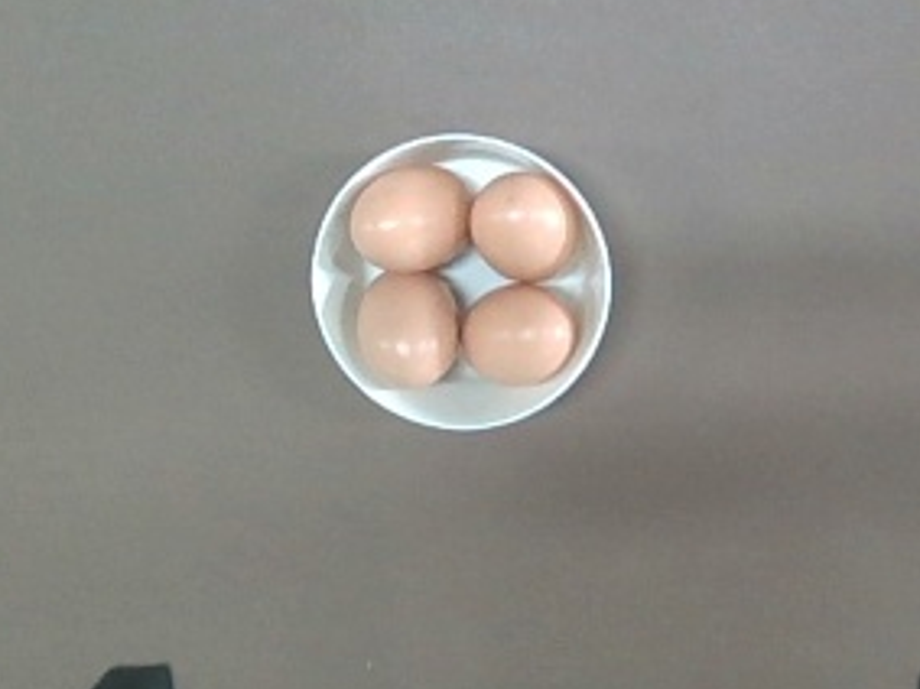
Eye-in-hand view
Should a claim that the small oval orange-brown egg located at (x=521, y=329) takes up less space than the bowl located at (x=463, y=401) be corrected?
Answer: no
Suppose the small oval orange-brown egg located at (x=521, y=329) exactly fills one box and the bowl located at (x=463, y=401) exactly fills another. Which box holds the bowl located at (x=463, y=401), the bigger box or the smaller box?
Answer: the bigger box
